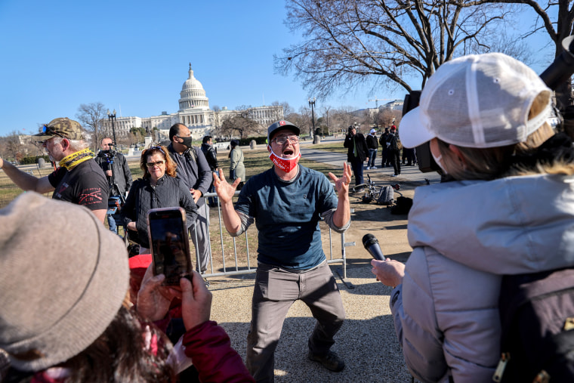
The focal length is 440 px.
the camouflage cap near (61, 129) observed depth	2.30 meters
